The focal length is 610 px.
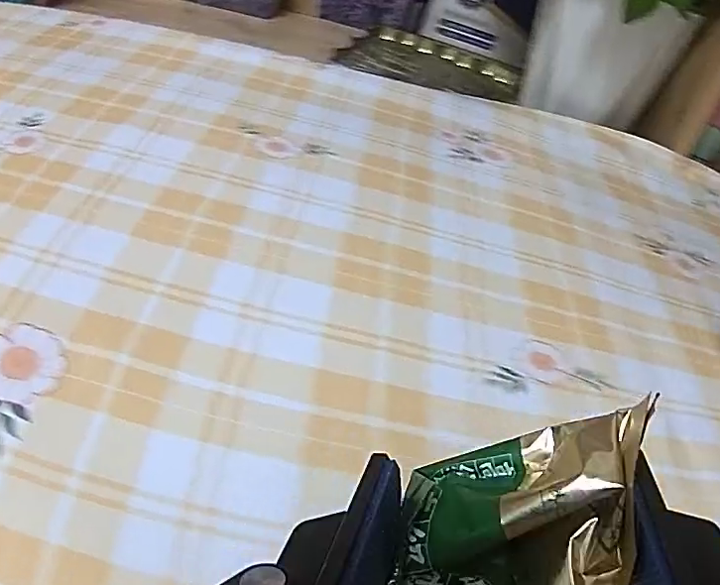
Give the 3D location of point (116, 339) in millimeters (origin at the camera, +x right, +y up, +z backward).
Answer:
(-102, -18, -238)

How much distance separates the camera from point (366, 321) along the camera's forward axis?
28.3 cm

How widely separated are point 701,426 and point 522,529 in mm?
237

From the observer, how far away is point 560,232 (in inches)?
15.66

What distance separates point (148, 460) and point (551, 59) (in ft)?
1.797

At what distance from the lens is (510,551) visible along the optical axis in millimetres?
101

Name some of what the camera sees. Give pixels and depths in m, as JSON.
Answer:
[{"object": "checked table", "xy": [208, 245], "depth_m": 0.297}]

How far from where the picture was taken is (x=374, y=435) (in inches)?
9.18

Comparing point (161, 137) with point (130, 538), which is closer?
point (130, 538)

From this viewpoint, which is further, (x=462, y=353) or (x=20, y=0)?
(x=20, y=0)

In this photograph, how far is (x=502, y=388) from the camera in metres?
0.270

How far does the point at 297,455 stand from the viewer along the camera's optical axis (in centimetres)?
21.8

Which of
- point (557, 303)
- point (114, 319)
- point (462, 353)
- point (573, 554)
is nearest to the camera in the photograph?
point (573, 554)

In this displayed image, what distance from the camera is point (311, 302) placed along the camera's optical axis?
28.4 cm

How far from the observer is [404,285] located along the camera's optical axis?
0.312 meters

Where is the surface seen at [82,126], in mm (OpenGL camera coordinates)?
(-182, 103, -353)

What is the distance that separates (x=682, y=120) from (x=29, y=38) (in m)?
0.637

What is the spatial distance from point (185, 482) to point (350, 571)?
137mm
